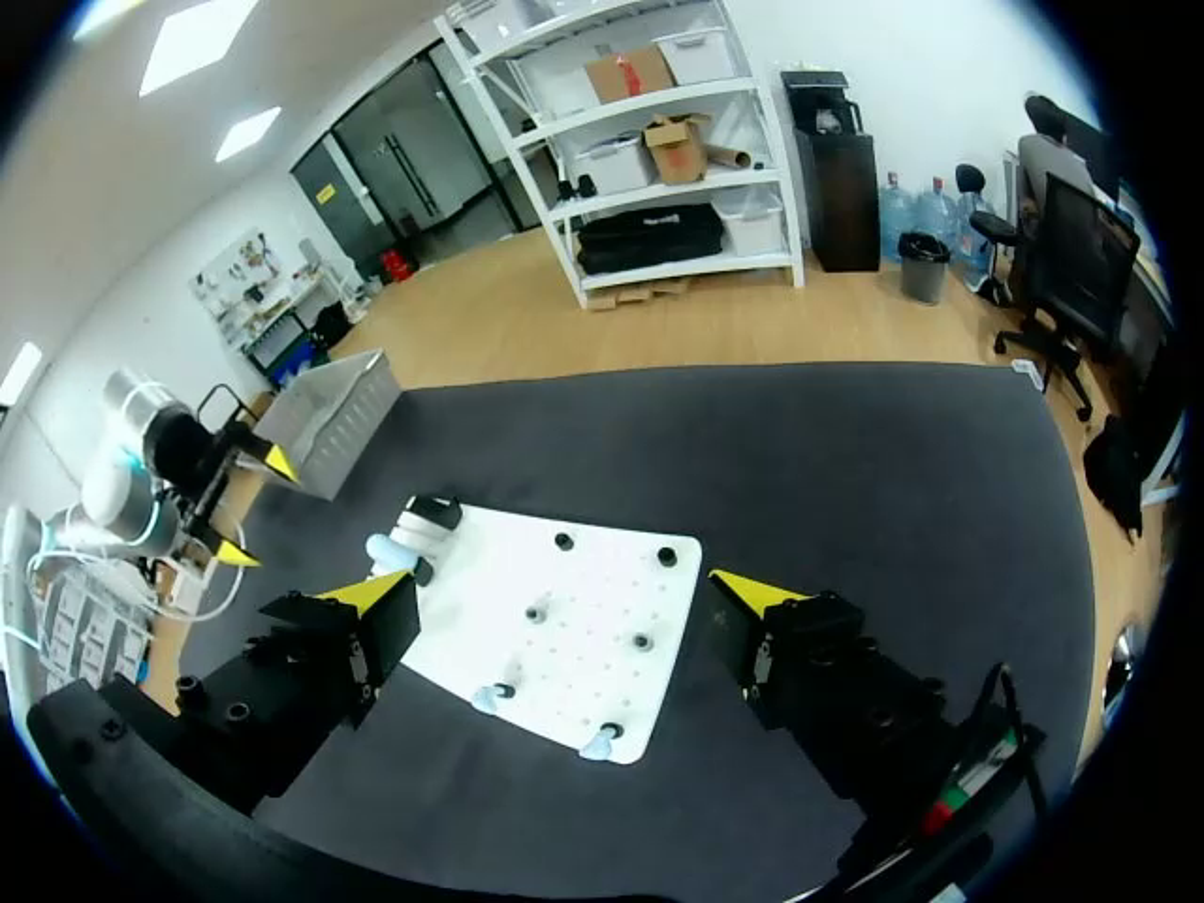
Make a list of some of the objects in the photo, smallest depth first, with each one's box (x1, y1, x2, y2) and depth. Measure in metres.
1. white perforated board: [403, 504, 702, 764]; 0.252 m
2. white storage box: [254, 350, 401, 500]; 0.517 m
3. cardboard box: [643, 115, 709, 184]; 1.204 m
4. white storage box: [576, 132, 657, 194]; 1.389 m
5. white storage box: [711, 188, 786, 256]; 1.455 m
6. black bag: [578, 203, 722, 275]; 1.783 m
7. black bag: [312, 303, 352, 350]; 3.698 m

